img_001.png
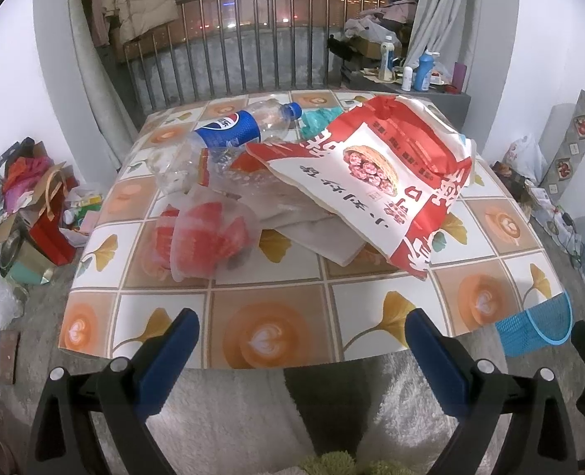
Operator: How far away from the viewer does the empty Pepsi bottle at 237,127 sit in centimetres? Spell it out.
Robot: Twenty-nine centimetres
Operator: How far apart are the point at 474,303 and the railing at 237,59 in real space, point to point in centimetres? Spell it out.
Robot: Two hundred thirty-six centimetres
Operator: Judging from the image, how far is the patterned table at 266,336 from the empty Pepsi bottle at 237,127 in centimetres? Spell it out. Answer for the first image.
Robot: Twenty-five centimetres
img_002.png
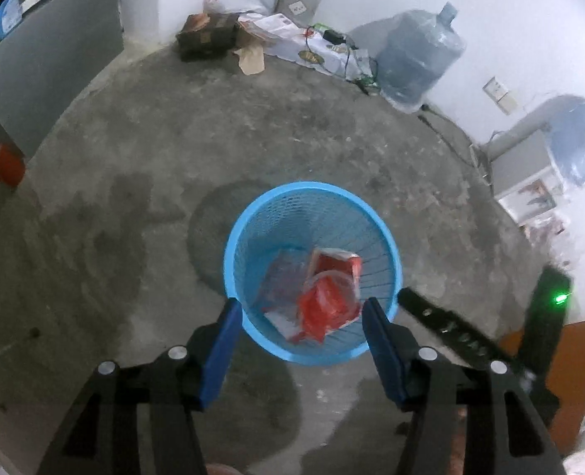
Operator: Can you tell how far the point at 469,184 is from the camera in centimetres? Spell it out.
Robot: Eighty-two centimetres
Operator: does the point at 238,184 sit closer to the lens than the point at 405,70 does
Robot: Yes
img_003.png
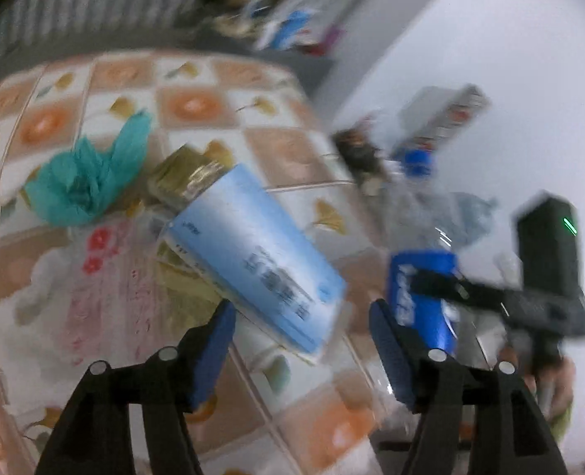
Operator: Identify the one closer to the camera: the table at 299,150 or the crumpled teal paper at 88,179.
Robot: The crumpled teal paper
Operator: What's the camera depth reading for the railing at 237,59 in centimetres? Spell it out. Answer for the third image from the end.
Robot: One hundred seventy-nine centimetres
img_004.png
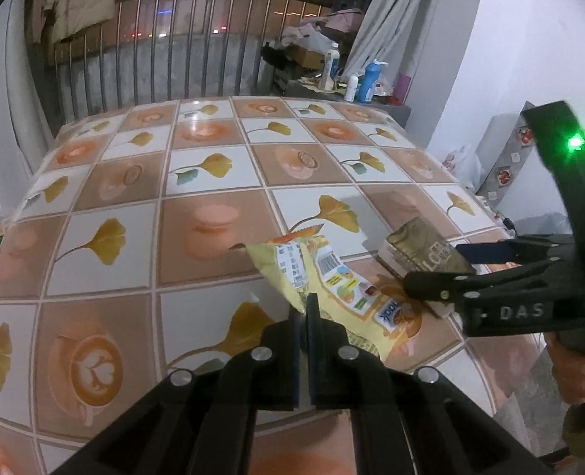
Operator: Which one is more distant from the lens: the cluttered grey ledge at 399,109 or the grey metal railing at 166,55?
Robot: The grey metal railing
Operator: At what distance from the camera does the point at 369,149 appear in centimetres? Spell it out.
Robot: Thirty-six centimetres
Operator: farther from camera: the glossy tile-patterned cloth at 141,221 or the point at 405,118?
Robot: The point at 405,118
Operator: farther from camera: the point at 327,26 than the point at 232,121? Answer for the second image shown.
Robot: Yes
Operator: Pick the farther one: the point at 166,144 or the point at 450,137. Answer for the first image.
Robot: The point at 166,144
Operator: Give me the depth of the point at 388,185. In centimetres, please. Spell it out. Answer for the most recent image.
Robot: Twenty-nine centimetres
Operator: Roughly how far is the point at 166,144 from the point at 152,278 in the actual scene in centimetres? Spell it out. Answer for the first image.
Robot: Twenty-nine centimetres
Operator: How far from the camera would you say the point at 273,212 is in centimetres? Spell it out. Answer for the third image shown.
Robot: Eighteen centimetres
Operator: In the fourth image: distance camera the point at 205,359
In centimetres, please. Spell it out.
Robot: Twelve centimetres
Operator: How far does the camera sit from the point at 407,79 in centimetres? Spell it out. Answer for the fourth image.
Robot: Ninety-nine centimetres
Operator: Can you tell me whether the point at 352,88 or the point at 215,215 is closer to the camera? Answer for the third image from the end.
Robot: The point at 215,215
